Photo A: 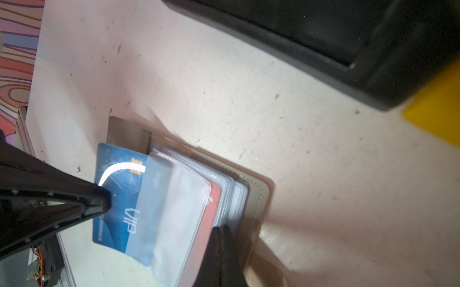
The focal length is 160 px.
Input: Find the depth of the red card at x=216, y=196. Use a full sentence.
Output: The red card at x=216, y=196 appears at a camera distance of 10 centimetres.
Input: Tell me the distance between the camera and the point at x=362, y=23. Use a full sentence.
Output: The z-distance from the camera to the point at x=362, y=23 is 4 centimetres.
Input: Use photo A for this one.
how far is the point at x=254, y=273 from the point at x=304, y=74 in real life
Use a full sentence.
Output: distance from the point at x=304, y=74 to the point at x=254, y=273 is roughly 11 centimetres
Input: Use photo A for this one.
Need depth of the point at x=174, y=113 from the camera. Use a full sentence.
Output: The depth of the point at x=174, y=113 is 13 centimetres.
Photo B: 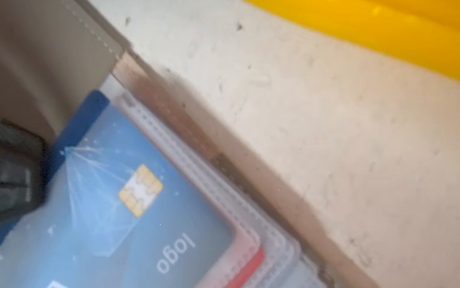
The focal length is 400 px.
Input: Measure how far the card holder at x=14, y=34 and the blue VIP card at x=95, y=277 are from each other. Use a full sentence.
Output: The distance separating the card holder at x=14, y=34 and the blue VIP card at x=95, y=277 is roughly 8 centimetres.
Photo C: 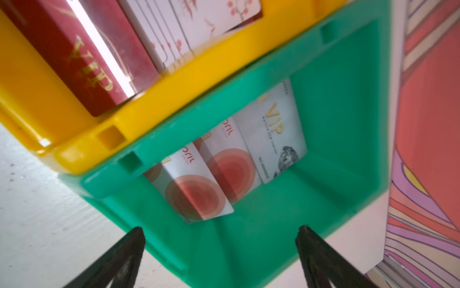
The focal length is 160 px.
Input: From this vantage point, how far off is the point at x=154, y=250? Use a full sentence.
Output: The camera's distance to the point at x=154, y=250 comes out to 11 centimetres.
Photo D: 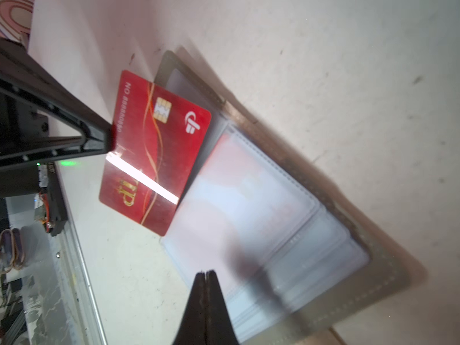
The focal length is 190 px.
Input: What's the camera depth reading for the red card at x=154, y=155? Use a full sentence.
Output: From where the picture was taken, the red card at x=154, y=155 is about 11 centimetres away.
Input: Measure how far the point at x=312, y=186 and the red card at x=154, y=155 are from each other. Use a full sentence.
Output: As the crow flies, the point at x=312, y=186 to the red card at x=154, y=155 is 9 centimetres.
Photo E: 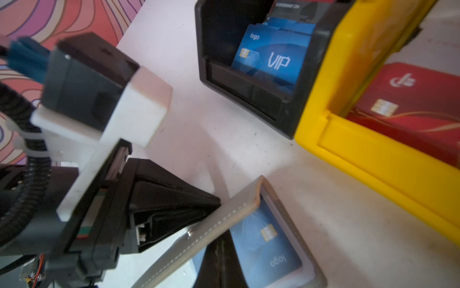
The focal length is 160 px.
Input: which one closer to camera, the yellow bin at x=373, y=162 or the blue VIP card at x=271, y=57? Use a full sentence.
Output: The nearer to the camera, of the yellow bin at x=373, y=162 and the blue VIP card at x=271, y=57, is the yellow bin.
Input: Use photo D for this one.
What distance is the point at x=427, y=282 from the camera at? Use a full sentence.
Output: Measured from the camera, the point at x=427, y=282 is 7 centimetres away.
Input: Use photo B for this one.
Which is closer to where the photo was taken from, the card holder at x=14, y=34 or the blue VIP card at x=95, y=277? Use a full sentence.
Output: Measured from the camera, the closer of the card holder at x=14, y=34 and the blue VIP card at x=95, y=277 is the blue VIP card.
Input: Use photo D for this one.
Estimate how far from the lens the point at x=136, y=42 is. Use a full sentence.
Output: The point at x=136, y=42 appears at a camera distance of 15 centimetres.
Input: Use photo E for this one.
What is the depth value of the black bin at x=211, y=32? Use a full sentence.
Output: The black bin at x=211, y=32 sits 15 centimetres from the camera.
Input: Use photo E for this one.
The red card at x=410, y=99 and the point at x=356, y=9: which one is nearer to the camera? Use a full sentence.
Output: Weighing the red card at x=410, y=99 against the point at x=356, y=9 for camera distance, the nearer is the point at x=356, y=9.
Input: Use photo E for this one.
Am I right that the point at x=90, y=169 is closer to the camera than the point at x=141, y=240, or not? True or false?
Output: true
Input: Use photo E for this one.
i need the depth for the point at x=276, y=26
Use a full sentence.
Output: From where the picture was taken, the point at x=276, y=26 is about 17 centimetres away.
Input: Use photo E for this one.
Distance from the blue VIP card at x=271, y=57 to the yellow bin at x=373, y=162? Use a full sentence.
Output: The blue VIP card at x=271, y=57 lies at a distance from the yellow bin at x=373, y=162 of about 12 centimetres.
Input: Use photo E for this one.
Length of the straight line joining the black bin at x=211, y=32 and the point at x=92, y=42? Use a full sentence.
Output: A straight line from the black bin at x=211, y=32 to the point at x=92, y=42 would be 11 centimetres long.
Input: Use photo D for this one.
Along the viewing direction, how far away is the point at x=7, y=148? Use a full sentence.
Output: In camera coordinates, the point at x=7, y=148 has a depth of 10 centimetres.
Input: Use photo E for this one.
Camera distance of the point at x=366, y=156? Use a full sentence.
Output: The z-distance from the camera to the point at x=366, y=156 is 9 centimetres.
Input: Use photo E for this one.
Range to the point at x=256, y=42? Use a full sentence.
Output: Relative to the camera, the point at x=256, y=42 sits at a depth of 17 centimetres.
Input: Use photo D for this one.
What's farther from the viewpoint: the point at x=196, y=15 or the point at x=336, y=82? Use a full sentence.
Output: Of the point at x=196, y=15 and the point at x=336, y=82, the camera is farther from the point at x=196, y=15.
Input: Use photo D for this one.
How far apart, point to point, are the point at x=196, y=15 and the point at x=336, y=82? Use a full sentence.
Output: The distance from the point at x=196, y=15 to the point at x=336, y=82 is 9 centimetres.
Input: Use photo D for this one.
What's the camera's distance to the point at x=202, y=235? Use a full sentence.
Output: Relative to the camera, the point at x=202, y=235 sits at a depth of 11 centimetres.
